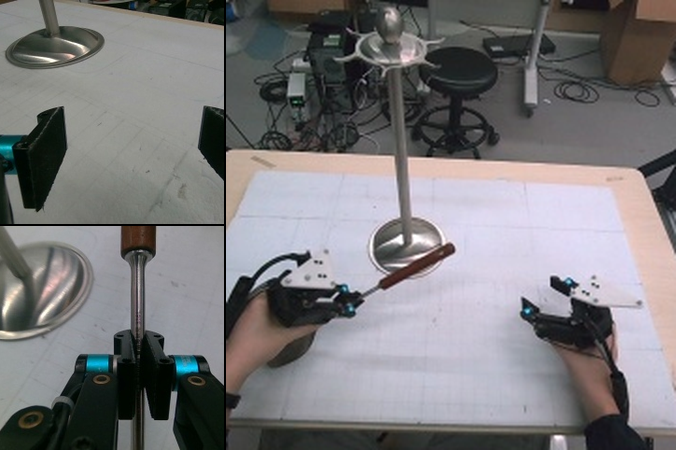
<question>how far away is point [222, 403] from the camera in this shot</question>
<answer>around 5.8 cm</answer>
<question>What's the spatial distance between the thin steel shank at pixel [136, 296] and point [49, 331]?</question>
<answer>around 11.9 cm</answer>
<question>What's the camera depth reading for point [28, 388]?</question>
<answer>around 17.9 cm</answer>
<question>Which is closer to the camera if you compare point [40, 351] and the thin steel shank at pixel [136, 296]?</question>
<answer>the thin steel shank at pixel [136, 296]</answer>
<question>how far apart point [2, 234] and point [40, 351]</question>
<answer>around 11.0 cm</answer>
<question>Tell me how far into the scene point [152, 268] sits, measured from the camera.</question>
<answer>around 23.1 cm</answer>
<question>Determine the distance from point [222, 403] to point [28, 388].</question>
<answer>around 16.2 cm</answer>
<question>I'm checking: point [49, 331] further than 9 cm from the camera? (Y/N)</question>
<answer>Y</answer>
